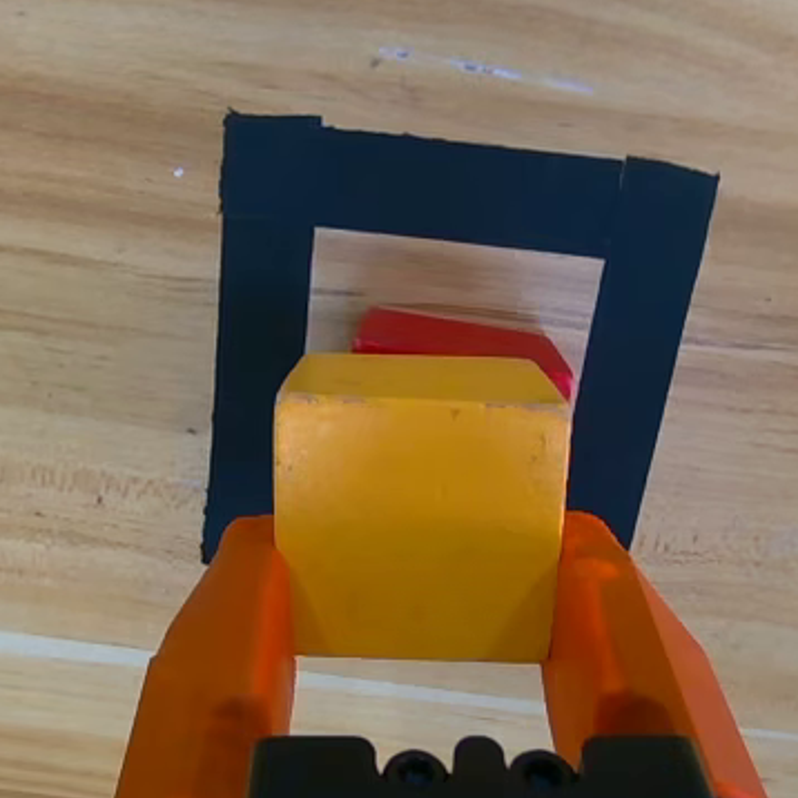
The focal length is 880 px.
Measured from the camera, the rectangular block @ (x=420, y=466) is 12.2 centimetres away.
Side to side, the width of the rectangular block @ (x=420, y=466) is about 4.1 centimetres.
